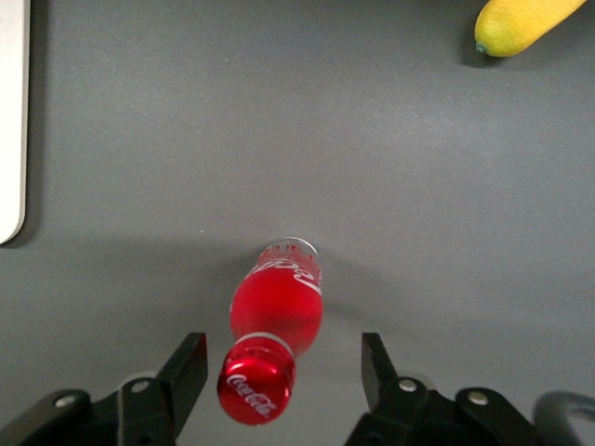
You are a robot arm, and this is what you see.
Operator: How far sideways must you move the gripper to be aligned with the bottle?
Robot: 0.002 m to the left.
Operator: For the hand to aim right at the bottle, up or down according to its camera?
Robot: Up.
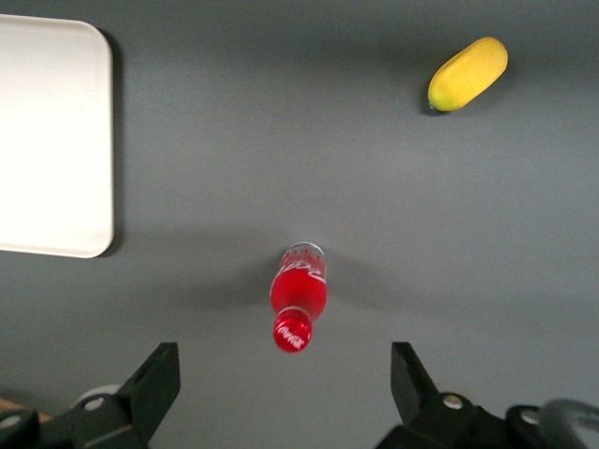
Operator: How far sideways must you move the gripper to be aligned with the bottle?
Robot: 0.004 m to the right.
